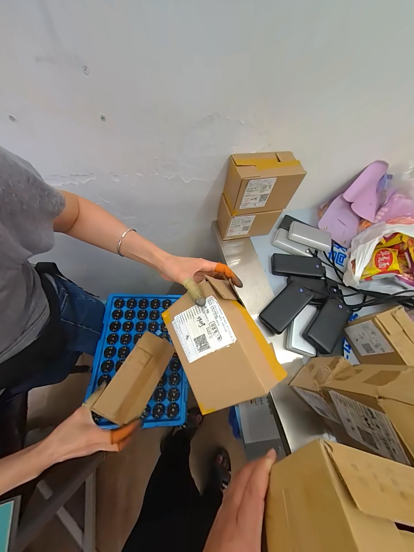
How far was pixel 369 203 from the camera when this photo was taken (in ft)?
2.226

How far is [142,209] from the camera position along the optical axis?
1.814ft

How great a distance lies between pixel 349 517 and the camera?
0.137m

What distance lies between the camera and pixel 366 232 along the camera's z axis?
2.111 feet

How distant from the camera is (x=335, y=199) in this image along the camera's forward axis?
2.156ft

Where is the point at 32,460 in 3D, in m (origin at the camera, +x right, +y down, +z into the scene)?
(-0.276, 0.292, 0.287)

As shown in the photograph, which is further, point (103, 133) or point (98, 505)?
point (98, 505)

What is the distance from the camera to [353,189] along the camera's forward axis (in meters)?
0.632

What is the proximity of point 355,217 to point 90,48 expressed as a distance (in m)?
0.842

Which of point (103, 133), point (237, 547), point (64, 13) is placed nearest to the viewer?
point (237, 547)

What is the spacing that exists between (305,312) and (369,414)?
26.9 cm

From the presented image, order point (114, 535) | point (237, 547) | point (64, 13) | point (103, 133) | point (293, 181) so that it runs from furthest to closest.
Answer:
point (114, 535) → point (293, 181) → point (103, 133) → point (64, 13) → point (237, 547)

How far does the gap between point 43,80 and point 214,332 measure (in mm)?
477

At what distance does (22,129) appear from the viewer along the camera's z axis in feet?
1.085

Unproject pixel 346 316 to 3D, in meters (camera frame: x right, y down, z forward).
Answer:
(0.389, 0.114, 0.504)

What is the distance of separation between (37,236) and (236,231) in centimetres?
49.5

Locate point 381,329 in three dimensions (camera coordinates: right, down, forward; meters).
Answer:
(0.407, 0.124, 0.423)

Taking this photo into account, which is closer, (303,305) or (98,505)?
(303,305)

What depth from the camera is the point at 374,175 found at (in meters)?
0.618

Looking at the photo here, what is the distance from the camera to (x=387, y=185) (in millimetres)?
677

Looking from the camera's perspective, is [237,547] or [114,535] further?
[114,535]

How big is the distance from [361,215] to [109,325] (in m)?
0.980

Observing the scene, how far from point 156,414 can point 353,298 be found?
2.296ft
